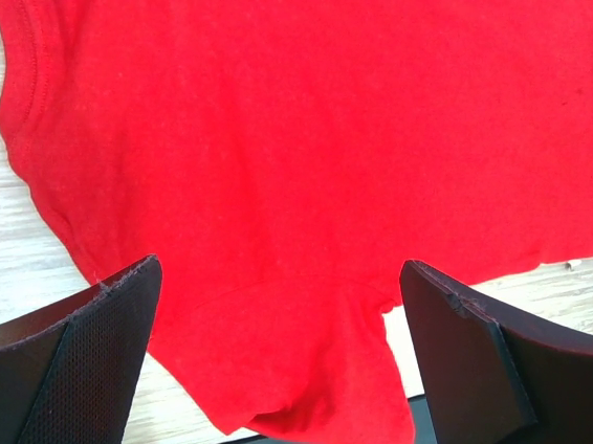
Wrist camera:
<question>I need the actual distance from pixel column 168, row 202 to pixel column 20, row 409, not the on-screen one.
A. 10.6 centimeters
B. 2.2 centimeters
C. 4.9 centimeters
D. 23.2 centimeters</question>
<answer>D</answer>
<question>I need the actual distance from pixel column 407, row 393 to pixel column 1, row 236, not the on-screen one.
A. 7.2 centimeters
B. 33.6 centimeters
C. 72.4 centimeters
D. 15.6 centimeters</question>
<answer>B</answer>
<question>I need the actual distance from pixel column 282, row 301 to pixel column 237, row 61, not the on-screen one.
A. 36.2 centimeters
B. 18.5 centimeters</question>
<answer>B</answer>
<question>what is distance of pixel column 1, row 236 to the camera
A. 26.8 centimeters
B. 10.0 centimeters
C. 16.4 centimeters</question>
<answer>A</answer>
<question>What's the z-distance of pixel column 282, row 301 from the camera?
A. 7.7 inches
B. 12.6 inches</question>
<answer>B</answer>
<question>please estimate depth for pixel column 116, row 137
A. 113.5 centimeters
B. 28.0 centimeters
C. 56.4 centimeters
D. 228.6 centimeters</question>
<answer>B</answer>
